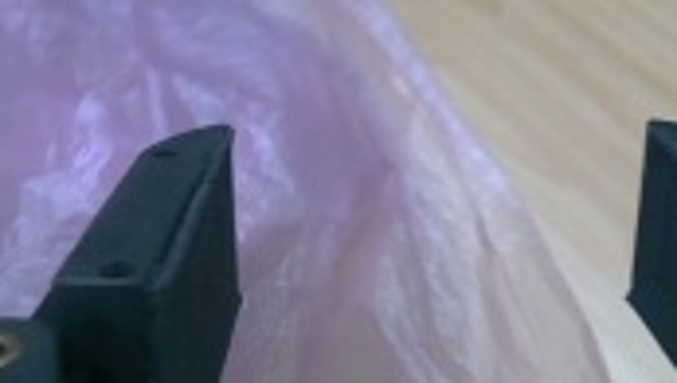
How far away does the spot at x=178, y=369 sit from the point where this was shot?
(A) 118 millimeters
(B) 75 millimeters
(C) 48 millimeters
B
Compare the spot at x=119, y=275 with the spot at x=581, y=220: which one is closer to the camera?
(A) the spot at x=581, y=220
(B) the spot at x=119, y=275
B
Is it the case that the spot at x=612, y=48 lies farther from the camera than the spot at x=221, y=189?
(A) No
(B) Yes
B
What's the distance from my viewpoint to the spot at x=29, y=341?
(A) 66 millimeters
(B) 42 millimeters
A
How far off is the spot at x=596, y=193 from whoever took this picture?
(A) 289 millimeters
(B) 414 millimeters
B
